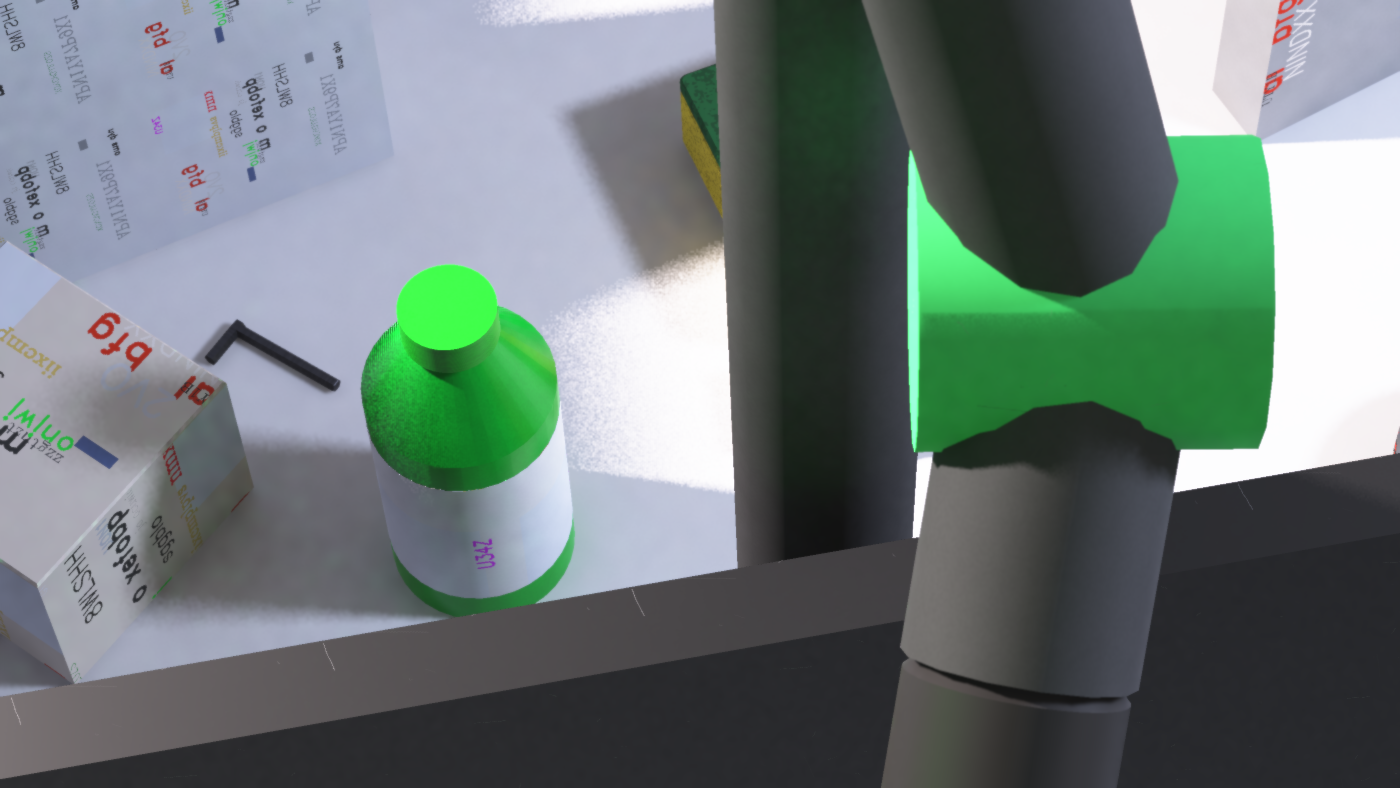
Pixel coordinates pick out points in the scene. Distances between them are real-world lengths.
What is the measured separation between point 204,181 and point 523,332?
183mm

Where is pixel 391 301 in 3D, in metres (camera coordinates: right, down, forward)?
(-0.106, -0.032, 1.263)

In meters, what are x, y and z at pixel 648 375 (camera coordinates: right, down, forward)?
(-0.017, -0.006, 1.245)

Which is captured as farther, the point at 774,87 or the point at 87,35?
the point at 87,35

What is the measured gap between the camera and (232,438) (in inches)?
46.95

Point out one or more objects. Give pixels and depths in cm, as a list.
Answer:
- box (99, 466): 115.2 cm

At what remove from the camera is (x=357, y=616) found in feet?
3.939

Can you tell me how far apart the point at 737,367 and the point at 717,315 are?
445 millimetres

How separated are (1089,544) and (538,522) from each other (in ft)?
1.714

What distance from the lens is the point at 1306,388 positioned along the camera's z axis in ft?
4.054

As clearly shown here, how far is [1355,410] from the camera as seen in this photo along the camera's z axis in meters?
1.231

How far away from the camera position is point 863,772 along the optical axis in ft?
2.897

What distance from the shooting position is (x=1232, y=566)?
825 millimetres

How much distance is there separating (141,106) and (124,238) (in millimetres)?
69

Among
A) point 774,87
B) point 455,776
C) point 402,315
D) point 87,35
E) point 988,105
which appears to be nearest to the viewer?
point 988,105

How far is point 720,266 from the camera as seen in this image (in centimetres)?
126.7

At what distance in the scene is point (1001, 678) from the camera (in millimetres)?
655
